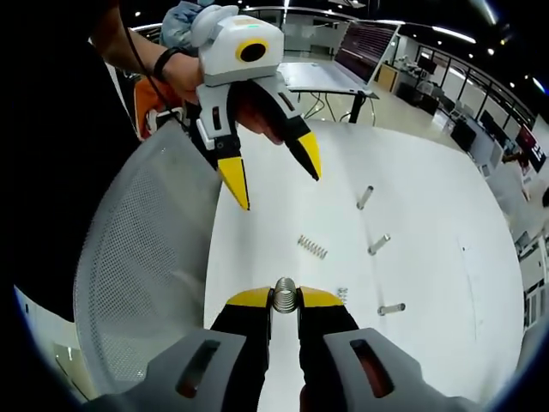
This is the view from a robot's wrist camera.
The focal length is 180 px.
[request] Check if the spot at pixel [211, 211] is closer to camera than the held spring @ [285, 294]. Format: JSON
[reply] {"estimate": false}
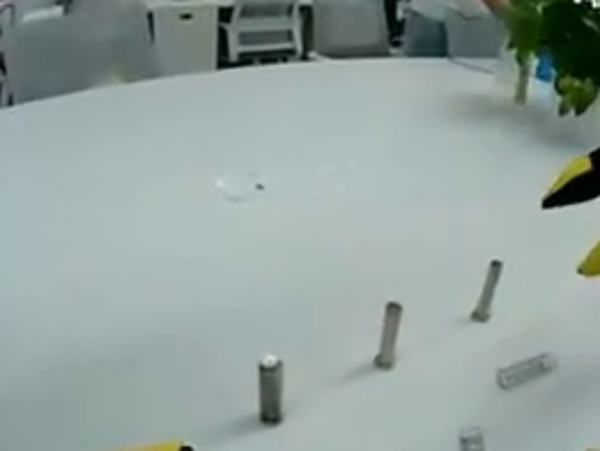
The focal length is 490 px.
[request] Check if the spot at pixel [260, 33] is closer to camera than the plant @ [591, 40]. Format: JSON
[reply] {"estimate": false}
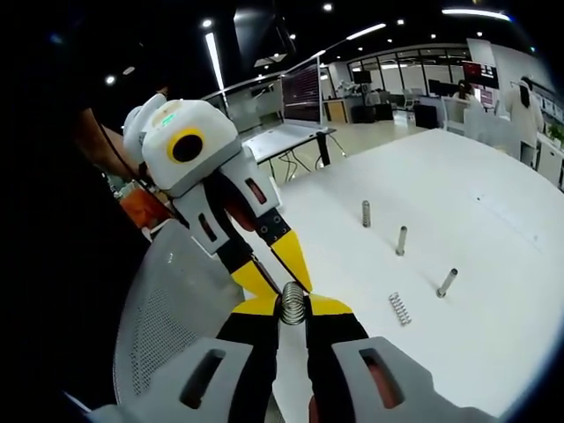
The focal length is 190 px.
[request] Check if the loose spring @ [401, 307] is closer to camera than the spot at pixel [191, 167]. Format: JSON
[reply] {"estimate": false}
